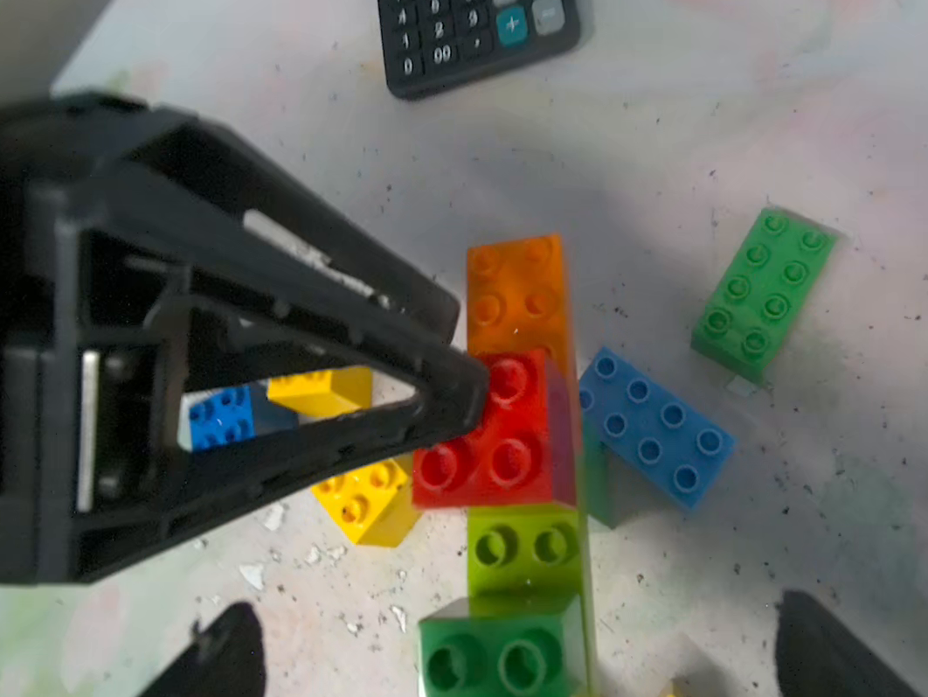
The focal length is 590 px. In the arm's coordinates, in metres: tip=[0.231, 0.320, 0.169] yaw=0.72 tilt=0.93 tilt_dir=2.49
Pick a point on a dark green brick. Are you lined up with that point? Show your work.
Dark green brick: pixel (501, 668)
Spot straight below the gripper: (543, 616)
Error right in the picture ~ -0.008 m
Error up in the picture ~ -0.009 m
Picture right, in the arm's axes = (cos(yaw), sin(yaw)) = (cos(0.72), sin(0.72)) = (0.752, 0.659)
Picture up, in the arm's axes = (-sin(yaw), cos(yaw)) = (-0.659, 0.752)
Move = error right * picture right + error up * picture up = -0.008 * (0.752, 0.659) + (-0.009) * (-0.659, 0.752) = (0.000, -0.012) m
Goal = tip + move = (0.231, 0.320) + (0.000, -0.012) = (0.231, 0.308) m
Distance to move = sqrt(0.000**2 + (-0.012)**2) = 0.012 m
Lined up (within 0.02 m)? 0.012 < 0.02, so yes
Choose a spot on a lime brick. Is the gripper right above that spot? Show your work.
Lime brick: pixel (525, 547)
Spot straight below the gripper: (543, 616)
Error right in the picture ~ -0.010 m
Error up in the picture ~ 0.014 m
Picture right, in the arm's axes = (cos(yaw), sin(yaw)) = (cos(0.72), sin(0.72)) = (0.752, 0.659)
Picture up, in the arm's axes = (-sin(yaw), cos(yaw)) = (-0.659, 0.752)
Move = error right * picture right + error up * picture up = -0.010 * (0.752, 0.659) + 0.014 * (-0.659, 0.752) = (-0.017, 0.004) m
Goal = tip + move = (0.231, 0.320) + (-0.017, 0.004) = (0.214, 0.324) m
Distance to move = sqrt((-0.017)**2 + 0.004**2) = 0.017 m
Lined up (within 0.02 m)? 0.017 < 0.02, so yes
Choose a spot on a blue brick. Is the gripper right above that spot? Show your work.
Blue brick: pixel (654, 429)
Spot straight below the gripper: (543, 616)
Error right in the picture ~ 0.024 m
Error up in the picture ~ 0.059 m
Picture right, in the arm's axes = (cos(yaw), sin(yaw)) = (cos(0.72), sin(0.72)) = (0.752, 0.659)
Picture up, in the arm's axes = (-sin(yaw), cos(yaw)) = (-0.659, 0.752)
Move = error right * picture right + error up * picture up = 0.024 * (0.752, 0.659) + 0.059 * (-0.659, 0.752) = (-0.021, 0.060) m
Goal = tip + move = (0.231, 0.320) + (-0.021, 0.060) = (0.210, 0.380) m
Distance to move = sqrt((-0.021)**2 + 0.060**2) = 0.064 m
Lined up (within 0.02 m)? 0.064 >= 0.02, so no
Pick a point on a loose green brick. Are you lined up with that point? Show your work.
Loose green brick: pixel (763, 292)
Spot straight below the gripper: (543, 616)
Error right in the picture ~ 0.073 m
Error up in the picture ~ 0.109 m
Picture right, in the arm's axes = (cos(yaw), sin(yaw)) = (cos(0.72), sin(0.72)) = (0.752, 0.659)
Picture up, in the arm's axes = (-sin(yaw), cos(yaw)) = (-0.659, 0.752)
Move = error right * picture right + error up * picture up = 0.073 * (0.752, 0.659) + 0.109 * (-0.659, 0.752) = (-0.017, 0.130) m
Goal = tip + move = (0.231, 0.320) + (-0.017, 0.130) = (0.214, 0.450) m
Distance to move = sqrt((-0.017)**2 + 0.130**2) = 0.131 m
Lined up (within 0.02 m)? 0.131 >= 0.02, so no
